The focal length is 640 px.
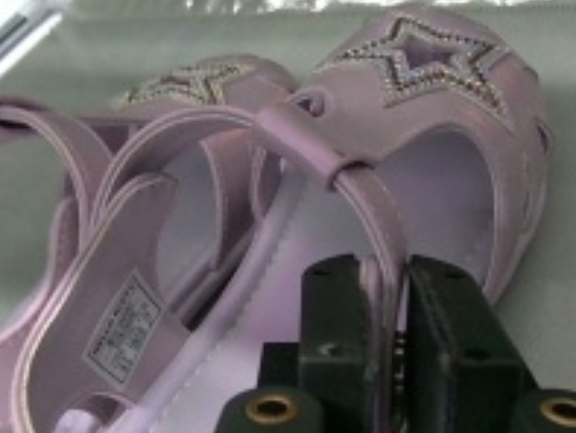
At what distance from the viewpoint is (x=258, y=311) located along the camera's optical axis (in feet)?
0.470

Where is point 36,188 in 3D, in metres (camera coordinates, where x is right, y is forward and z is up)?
(-0.098, 0.253, 0.010)

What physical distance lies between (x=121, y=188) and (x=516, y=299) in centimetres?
10.0

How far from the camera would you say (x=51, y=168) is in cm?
26.0

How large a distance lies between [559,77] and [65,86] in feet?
0.708

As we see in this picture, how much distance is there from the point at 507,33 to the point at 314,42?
0.250 feet

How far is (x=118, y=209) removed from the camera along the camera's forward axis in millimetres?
107

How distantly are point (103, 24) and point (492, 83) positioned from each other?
0.837ft

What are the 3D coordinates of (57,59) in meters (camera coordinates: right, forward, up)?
(-0.115, 0.328, 0.078)

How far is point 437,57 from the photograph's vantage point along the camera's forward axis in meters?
0.137

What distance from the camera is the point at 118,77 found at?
29.5 cm

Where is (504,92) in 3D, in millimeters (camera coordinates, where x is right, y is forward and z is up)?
(46, 133, 26)

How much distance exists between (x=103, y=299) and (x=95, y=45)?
0.250 metres

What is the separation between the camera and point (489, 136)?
0.120 m

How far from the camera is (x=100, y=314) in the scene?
104 millimetres

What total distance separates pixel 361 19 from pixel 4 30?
215mm

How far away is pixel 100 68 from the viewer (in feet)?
1.005

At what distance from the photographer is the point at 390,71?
130mm
